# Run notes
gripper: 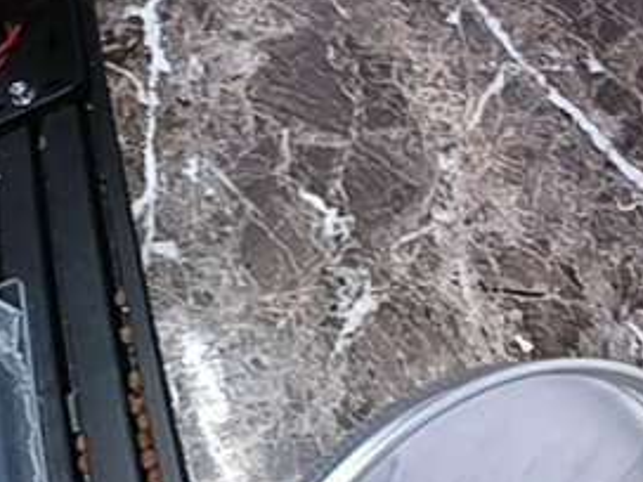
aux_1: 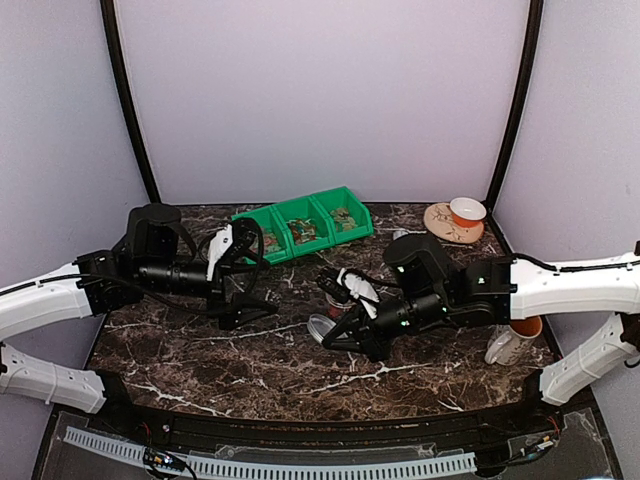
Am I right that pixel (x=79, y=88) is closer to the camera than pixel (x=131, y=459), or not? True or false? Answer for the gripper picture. False.
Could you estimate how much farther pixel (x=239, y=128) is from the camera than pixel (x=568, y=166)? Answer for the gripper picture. 49 mm.
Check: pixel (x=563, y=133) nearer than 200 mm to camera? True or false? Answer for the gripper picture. False.
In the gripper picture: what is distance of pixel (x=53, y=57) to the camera 414 mm.
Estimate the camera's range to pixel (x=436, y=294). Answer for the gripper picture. 310 mm.
